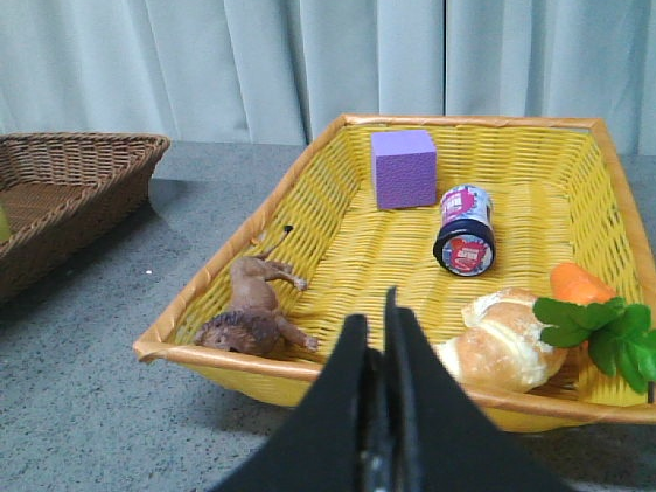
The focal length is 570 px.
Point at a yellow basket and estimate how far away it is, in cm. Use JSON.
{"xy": [551, 173], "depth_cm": 60.9}
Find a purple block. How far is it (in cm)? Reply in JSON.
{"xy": [403, 153], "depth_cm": 54.8}
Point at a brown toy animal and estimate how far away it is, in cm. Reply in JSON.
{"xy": [252, 323], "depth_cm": 36.0}
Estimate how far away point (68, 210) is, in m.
0.499
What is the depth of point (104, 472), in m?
0.331
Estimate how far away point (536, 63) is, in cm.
70.6
